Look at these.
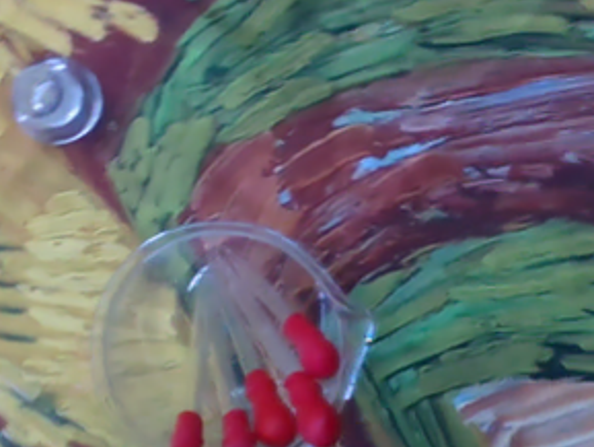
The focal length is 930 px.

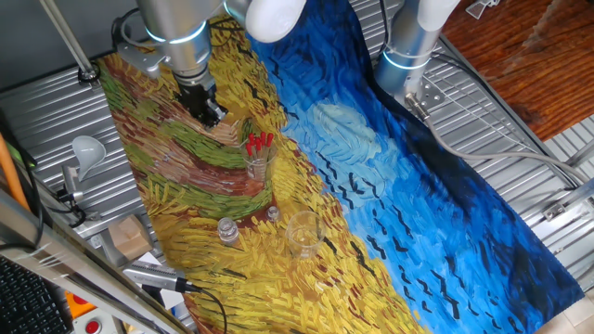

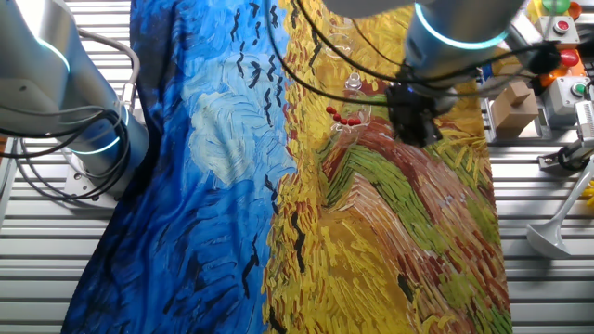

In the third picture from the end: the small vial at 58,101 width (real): 4 cm
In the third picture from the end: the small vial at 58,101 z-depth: 41 cm
